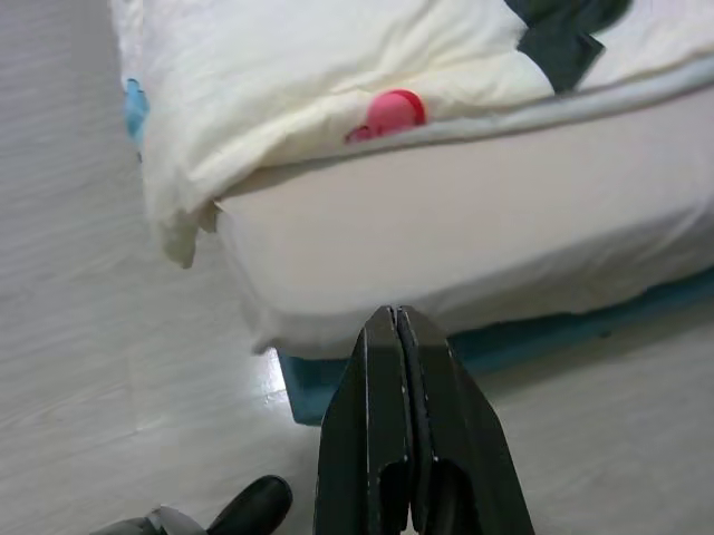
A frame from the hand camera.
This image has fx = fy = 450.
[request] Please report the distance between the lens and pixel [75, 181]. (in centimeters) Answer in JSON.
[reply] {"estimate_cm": 91.4}
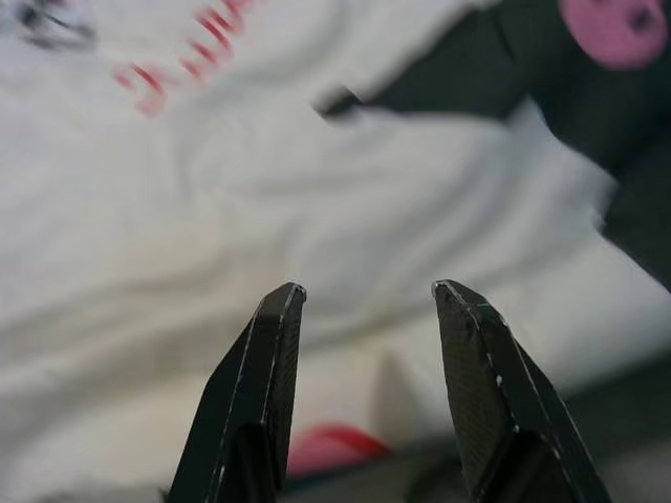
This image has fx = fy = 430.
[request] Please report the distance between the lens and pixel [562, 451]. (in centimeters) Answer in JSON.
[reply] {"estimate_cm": 6.3}
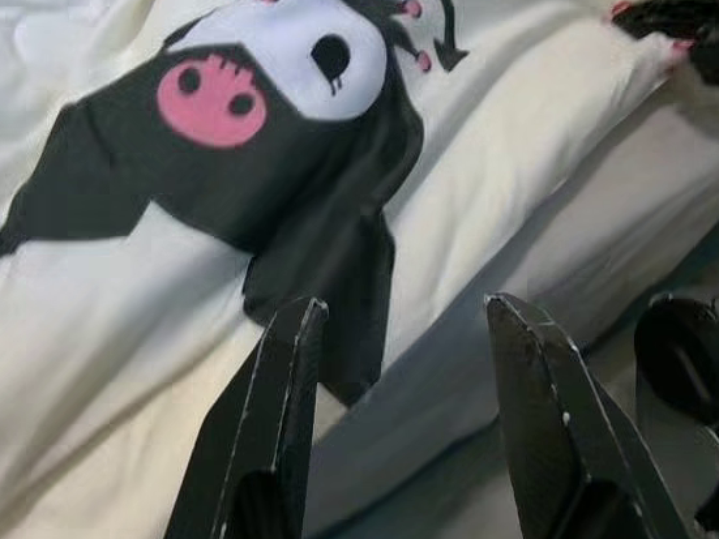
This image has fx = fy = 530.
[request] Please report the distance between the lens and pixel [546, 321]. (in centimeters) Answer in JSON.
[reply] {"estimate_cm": 9.3}
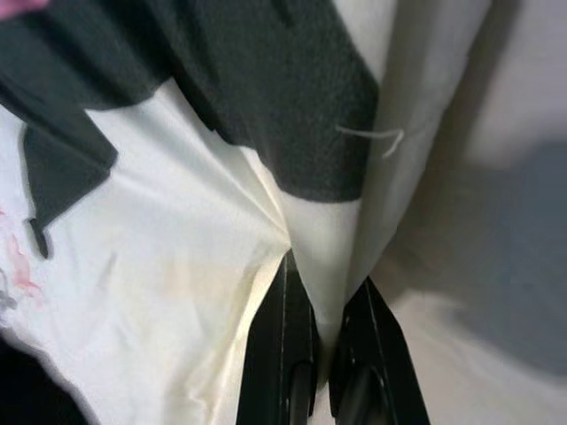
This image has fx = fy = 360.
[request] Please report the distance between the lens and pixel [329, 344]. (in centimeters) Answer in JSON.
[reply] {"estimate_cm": 7.3}
